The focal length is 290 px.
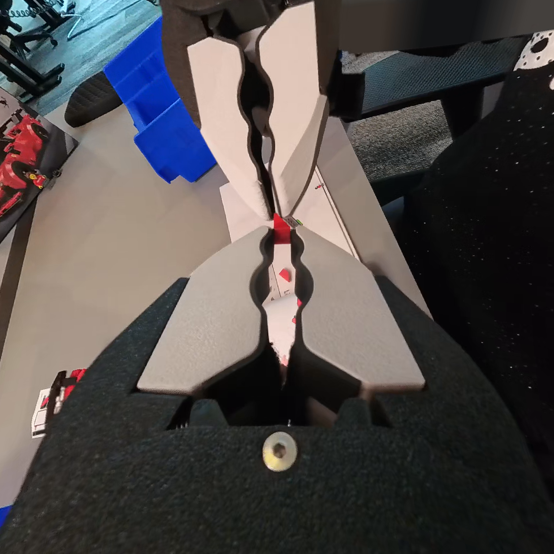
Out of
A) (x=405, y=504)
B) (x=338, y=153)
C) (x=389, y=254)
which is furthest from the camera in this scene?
(x=338, y=153)

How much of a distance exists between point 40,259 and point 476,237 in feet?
1.998

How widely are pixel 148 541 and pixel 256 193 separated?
0.376ft

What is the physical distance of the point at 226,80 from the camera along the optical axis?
12.6 cm

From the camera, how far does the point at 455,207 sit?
0.255m

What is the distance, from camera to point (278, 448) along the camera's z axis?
5.5 centimetres

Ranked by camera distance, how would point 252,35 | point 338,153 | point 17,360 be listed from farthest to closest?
point 17,360 > point 338,153 > point 252,35

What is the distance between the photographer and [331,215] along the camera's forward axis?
0.301 meters

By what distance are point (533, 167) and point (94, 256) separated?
508mm

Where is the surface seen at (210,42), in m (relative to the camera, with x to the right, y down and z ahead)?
(-0.031, -0.110, 0.127)

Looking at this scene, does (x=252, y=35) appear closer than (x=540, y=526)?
No

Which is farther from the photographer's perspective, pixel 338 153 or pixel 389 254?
pixel 338 153

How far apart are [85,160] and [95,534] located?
0.647 m

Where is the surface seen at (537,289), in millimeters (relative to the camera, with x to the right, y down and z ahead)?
(178, 7, 198)

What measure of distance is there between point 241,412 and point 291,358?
0.218 feet

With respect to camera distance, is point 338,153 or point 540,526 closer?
point 540,526

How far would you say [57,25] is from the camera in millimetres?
2975

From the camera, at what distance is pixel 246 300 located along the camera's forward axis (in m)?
0.088

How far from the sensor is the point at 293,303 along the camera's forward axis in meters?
0.265

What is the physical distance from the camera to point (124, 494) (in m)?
0.049

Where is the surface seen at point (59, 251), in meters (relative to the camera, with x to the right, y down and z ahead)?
(-0.349, -0.044, 0.472)

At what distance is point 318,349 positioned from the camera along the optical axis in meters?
0.074

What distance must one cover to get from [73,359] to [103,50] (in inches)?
121.42
